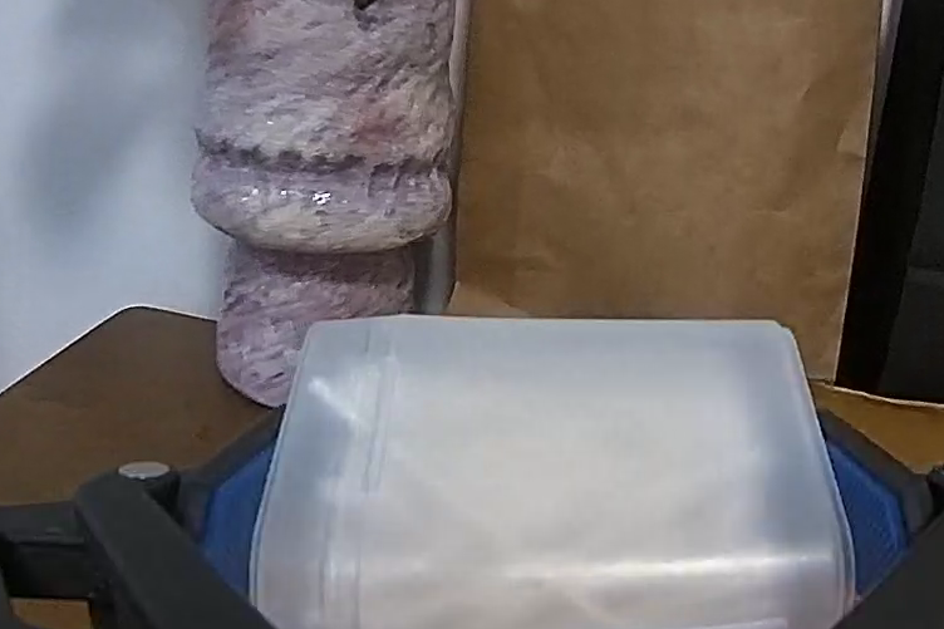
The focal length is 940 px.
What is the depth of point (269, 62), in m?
0.404
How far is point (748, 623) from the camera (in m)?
0.093
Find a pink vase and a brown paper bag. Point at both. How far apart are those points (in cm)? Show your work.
Pink vase: pixel (323, 133), depth ≈ 41.0 cm
Brown paper bag: pixel (664, 83), depth ≈ 45.0 cm
Offset in the image plane ≈ 15.9 cm
Depth offset = 45.0 - 41.0 = 4.0 cm
Straight-line distance = √(offset in the image plane² + depth offset²) = √(15.9² + 4.0²) = 16.4 cm
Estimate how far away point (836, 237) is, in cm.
44.8
